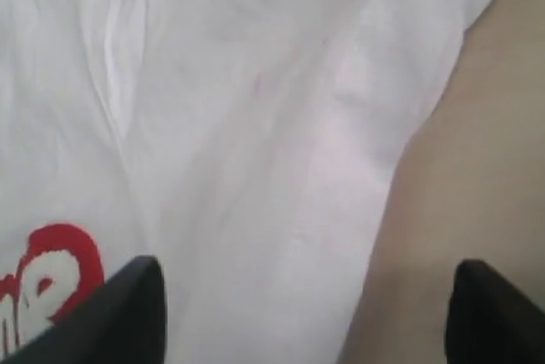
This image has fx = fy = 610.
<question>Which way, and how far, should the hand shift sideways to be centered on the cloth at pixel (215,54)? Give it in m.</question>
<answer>0.032 to the left</answer>
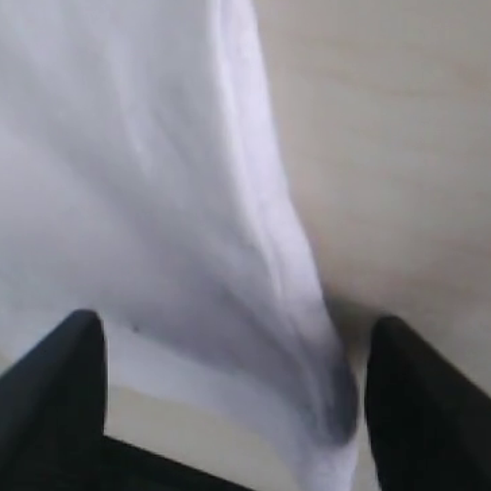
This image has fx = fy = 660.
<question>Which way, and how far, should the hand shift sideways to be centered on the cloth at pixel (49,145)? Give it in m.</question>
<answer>0.039 to the left</answer>
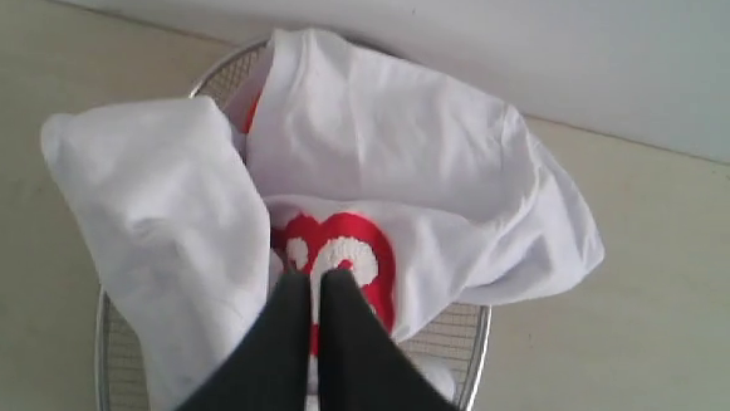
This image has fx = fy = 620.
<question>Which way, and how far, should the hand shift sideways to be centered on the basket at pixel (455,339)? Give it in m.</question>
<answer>0.084 to the right</answer>
